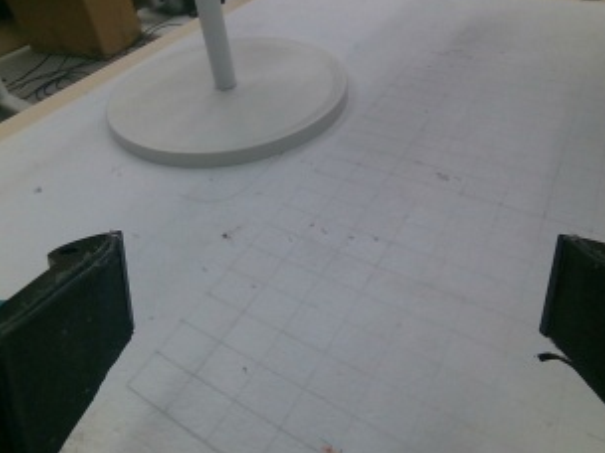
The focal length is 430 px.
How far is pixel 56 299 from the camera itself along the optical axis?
6.9cm

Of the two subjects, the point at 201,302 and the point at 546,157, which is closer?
the point at 201,302

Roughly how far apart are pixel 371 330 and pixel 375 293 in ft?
0.076

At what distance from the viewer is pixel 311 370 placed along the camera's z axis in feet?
0.642

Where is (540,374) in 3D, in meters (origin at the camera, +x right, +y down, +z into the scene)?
(0.103, 0.065, 0.189)

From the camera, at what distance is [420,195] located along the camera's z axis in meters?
0.279

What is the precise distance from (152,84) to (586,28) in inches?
17.75

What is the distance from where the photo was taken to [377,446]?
171 mm

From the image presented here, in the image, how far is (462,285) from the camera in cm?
22.6

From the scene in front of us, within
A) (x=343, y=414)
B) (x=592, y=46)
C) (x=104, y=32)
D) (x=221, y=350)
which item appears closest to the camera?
(x=343, y=414)

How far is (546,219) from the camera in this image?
0.257 metres

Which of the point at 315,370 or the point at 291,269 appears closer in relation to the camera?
the point at 315,370

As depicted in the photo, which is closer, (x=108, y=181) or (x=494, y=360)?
(x=494, y=360)

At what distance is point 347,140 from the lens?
331mm

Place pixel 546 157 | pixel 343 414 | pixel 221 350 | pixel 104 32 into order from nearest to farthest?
pixel 343 414, pixel 221 350, pixel 546 157, pixel 104 32

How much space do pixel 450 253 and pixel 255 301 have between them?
11.1cm

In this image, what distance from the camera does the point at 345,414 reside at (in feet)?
0.593

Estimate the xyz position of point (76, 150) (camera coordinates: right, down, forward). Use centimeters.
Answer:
(-18.2, -6.2, 34.3)

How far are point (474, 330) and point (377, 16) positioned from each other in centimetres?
44.1

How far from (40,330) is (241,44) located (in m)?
0.432

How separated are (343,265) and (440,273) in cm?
5.2

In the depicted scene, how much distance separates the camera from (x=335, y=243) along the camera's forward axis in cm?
25.3

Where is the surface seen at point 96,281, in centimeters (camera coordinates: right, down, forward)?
(-3.8, 1.0, 7.9)
